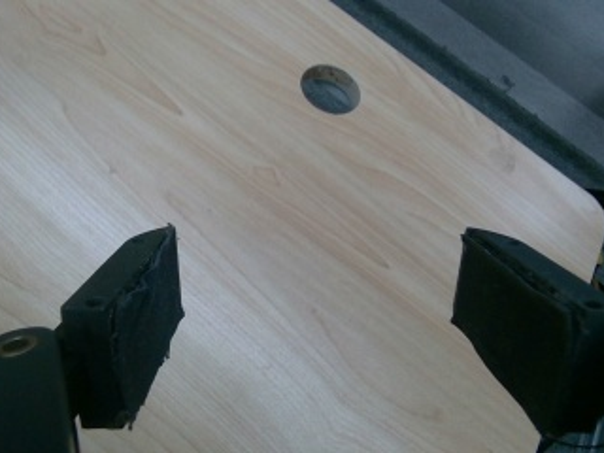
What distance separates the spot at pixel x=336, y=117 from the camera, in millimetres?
Roughly 320 mm
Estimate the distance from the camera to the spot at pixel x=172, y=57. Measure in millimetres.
Roughly 298 mm
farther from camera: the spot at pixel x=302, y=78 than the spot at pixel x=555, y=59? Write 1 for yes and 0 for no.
0
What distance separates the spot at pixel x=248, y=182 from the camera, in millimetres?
Roughly 276 mm
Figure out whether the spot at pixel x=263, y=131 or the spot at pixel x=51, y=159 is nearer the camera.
The spot at pixel x=51, y=159
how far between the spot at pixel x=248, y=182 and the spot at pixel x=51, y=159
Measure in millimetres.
Roughly 122 mm
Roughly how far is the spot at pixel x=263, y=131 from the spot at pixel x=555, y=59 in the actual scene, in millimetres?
Roughly 1698 mm
